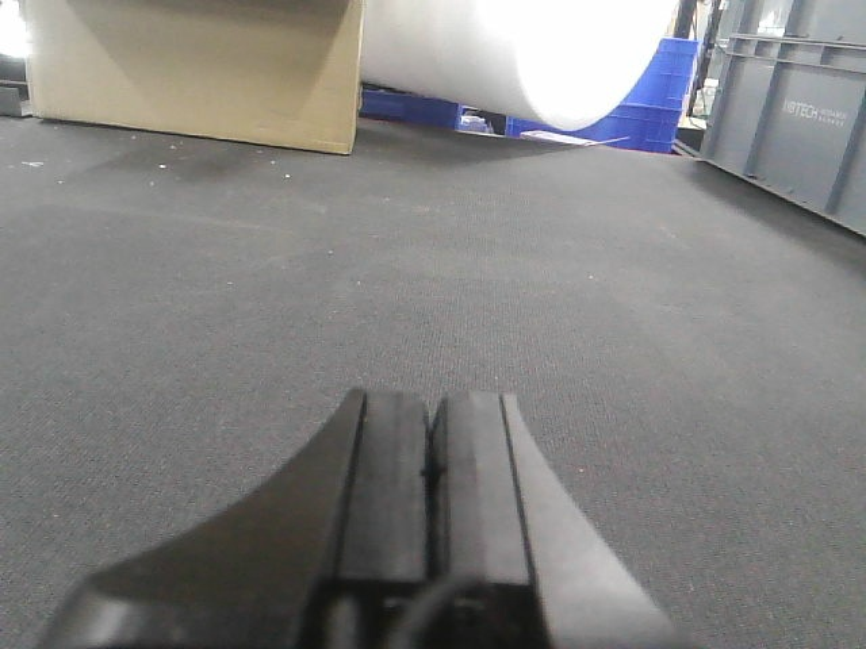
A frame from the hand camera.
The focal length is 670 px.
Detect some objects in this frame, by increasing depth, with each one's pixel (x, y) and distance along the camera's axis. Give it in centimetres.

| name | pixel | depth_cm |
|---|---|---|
| cardboard box | [265, 72] | 94.4 |
| gray plastic crate | [788, 118] | 101.2 |
| white cylindrical roll | [560, 64] | 107.1 |
| blue plastic crate | [376, 103] | 132.0 |
| blue plastic crate | [667, 79] | 144.6 |
| blue plastic crate | [635, 127] | 151.3 |

